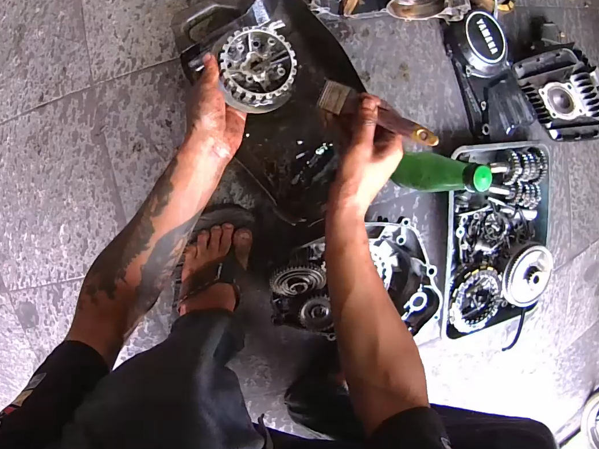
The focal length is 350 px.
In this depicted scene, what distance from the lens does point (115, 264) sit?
1.021ft

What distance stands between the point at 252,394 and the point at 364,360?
0.347 m

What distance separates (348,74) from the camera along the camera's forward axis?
16.50 inches

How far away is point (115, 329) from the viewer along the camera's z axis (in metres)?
0.315

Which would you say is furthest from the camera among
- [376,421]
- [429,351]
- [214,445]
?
[429,351]

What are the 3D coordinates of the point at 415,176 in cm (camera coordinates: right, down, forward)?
(16.4, -6.3, 47.4)

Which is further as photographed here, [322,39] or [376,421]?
[322,39]

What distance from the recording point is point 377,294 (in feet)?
1.151

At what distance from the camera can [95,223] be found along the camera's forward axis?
19.29 inches

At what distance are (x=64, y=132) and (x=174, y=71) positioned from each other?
20.4cm

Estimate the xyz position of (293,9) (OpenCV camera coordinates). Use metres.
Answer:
(0.000, -0.307, 0.442)

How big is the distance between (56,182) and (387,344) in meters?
0.520

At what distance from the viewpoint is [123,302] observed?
0.321m

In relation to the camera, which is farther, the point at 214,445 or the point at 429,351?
the point at 429,351

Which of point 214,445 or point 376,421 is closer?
point 214,445

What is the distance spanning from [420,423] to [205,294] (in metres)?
0.334

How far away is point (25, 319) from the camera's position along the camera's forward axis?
1.627ft

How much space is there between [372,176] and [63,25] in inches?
20.96

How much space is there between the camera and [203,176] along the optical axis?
1.142 feet

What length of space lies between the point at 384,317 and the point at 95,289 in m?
0.286

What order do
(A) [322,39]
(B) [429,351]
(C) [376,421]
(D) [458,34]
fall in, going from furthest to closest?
(B) [429,351], (D) [458,34], (A) [322,39], (C) [376,421]

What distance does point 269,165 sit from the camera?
52.5 cm

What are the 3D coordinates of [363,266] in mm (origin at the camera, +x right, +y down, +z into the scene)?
(65, 43, 357)
